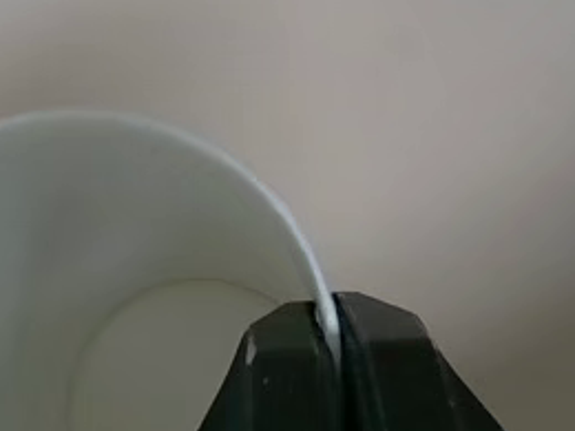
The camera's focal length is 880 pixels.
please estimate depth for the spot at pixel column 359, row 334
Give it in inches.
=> 3.2 in
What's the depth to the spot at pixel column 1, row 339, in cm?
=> 12.8 cm
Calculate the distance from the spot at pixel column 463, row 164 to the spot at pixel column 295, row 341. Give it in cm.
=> 11.0 cm
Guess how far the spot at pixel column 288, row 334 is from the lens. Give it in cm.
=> 8.4 cm
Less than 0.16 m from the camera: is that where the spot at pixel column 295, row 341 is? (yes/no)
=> yes
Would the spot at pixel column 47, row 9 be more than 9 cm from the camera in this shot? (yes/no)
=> yes
